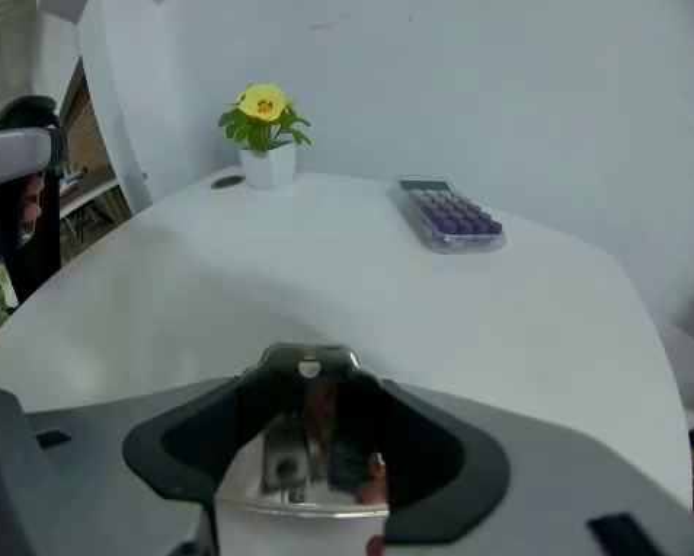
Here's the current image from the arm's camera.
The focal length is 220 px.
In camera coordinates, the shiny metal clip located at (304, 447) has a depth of 8.8 centimetres.
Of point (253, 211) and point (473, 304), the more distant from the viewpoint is point (253, 211).
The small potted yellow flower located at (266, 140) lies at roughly 26.1 centimetres from the camera.
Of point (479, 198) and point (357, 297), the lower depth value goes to point (357, 297).
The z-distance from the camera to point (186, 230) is 24.5 centimetres.
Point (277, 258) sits 20.8 centimetres from the camera.
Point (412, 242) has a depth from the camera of 23.5 centimetres.
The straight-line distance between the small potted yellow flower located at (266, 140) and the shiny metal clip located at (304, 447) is 33.6 centimetres.
